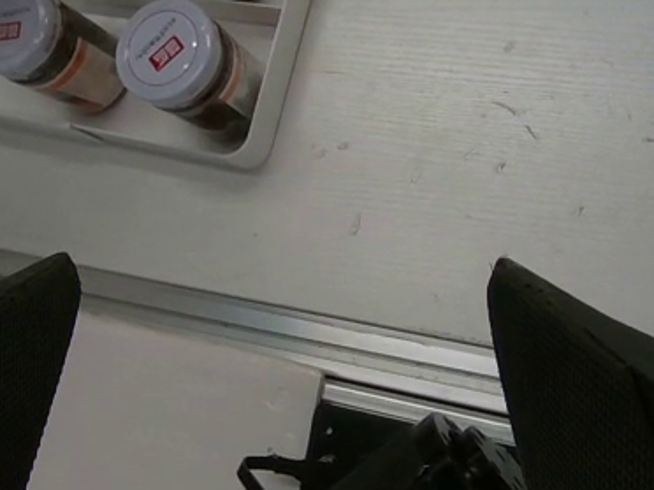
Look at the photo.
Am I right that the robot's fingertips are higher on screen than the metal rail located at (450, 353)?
Yes.
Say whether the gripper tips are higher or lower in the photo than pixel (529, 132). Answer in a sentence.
The gripper tips are lower in the photo.
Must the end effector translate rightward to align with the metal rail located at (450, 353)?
Yes
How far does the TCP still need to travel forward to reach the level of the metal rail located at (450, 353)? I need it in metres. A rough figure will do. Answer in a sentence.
Only counting the approach direction, the metal rail located at (450, 353) is forward of the fingertip plane by 0.10 metres.
